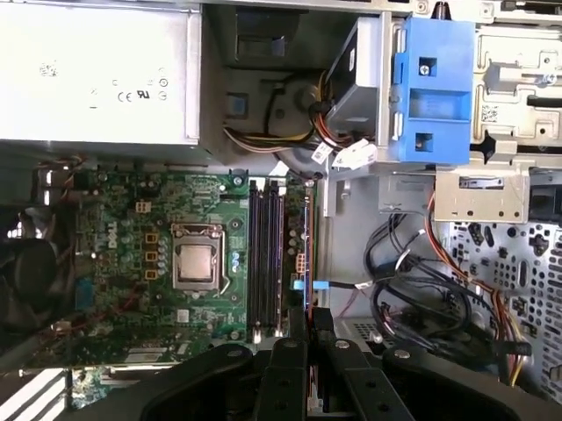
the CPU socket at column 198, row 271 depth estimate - 34 cm
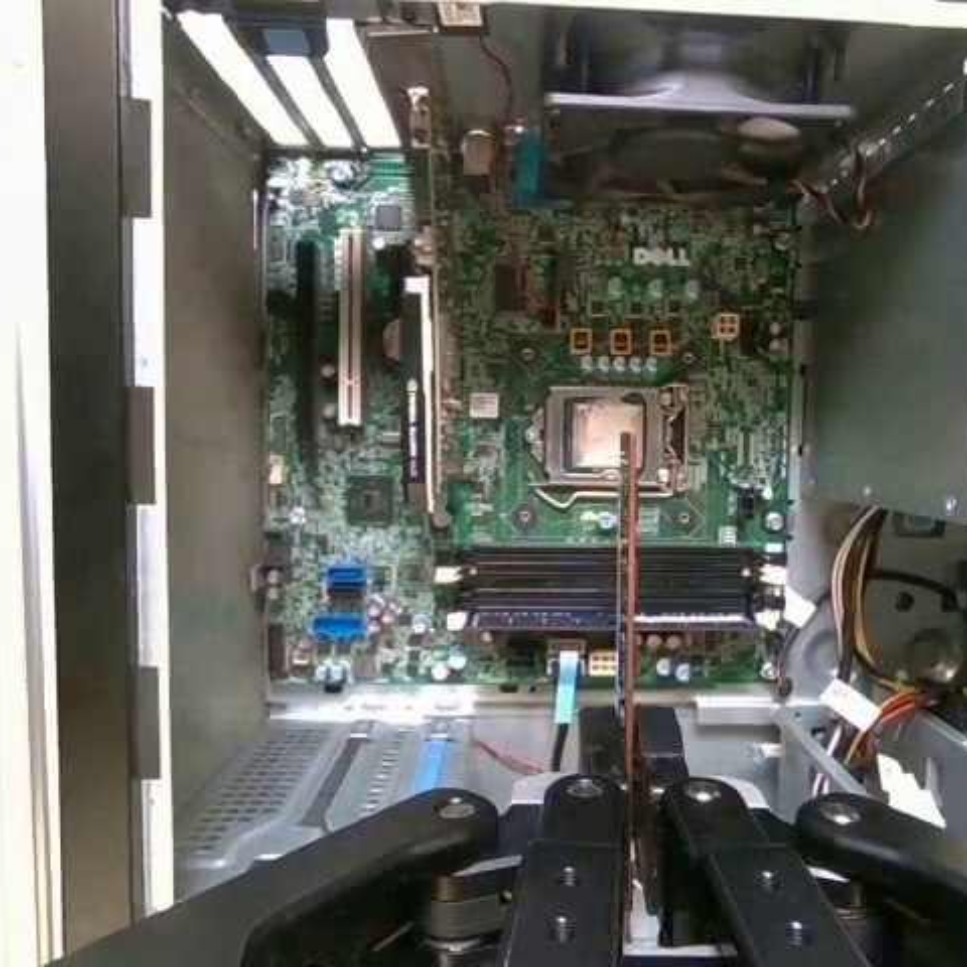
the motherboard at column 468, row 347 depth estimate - 37 cm
